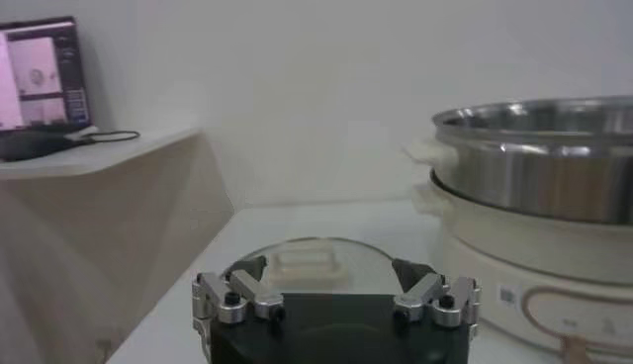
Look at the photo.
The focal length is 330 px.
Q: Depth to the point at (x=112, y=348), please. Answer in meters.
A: Looks like 1.029 meters.
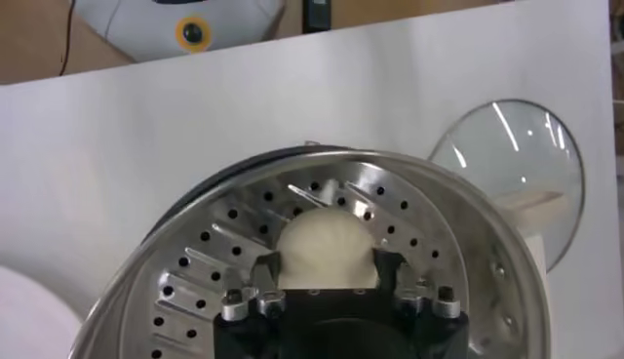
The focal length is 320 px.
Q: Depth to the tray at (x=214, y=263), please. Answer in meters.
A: Looks like 0.229 meters.
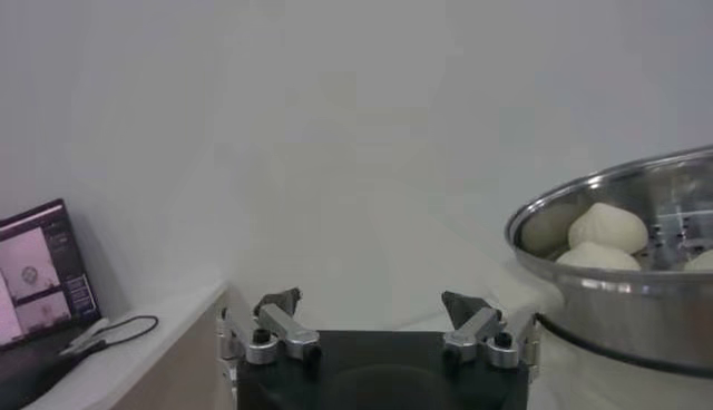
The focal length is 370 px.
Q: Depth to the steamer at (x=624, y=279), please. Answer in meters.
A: Looks like 0.246 meters.
